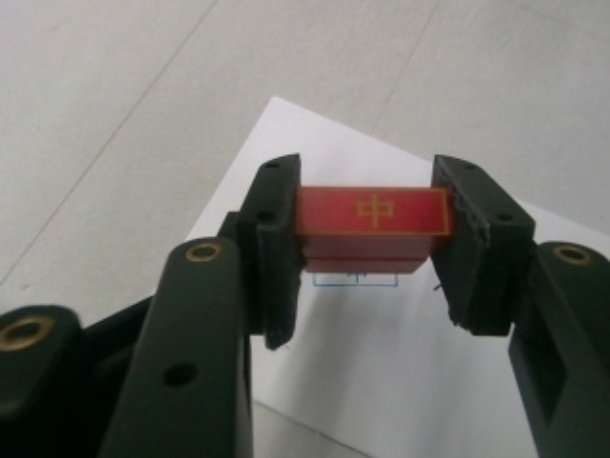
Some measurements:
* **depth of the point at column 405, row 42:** 18.3 cm
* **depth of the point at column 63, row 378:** 5.8 cm
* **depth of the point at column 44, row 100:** 17.7 cm
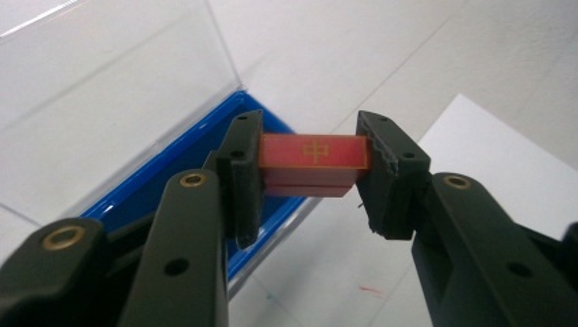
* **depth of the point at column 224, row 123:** 18.9 cm
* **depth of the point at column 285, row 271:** 16.9 cm
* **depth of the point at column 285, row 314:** 16.0 cm
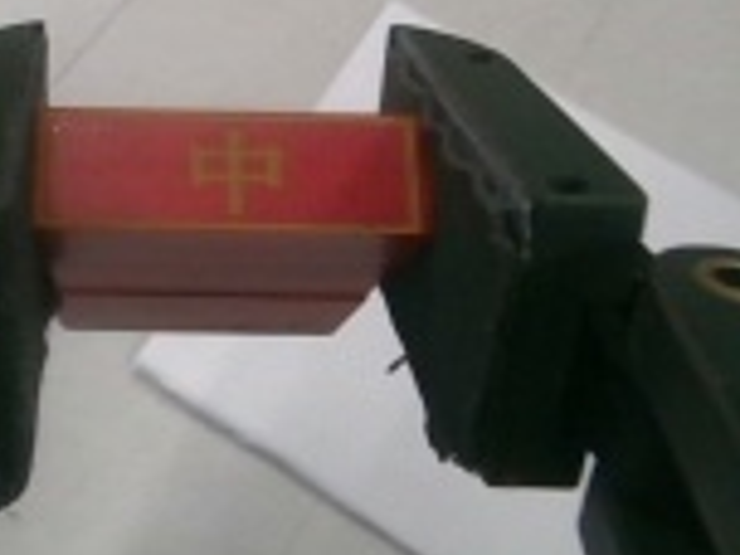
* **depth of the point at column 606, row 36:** 25.9 cm
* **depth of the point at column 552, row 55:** 25.3 cm
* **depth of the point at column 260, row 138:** 9.9 cm
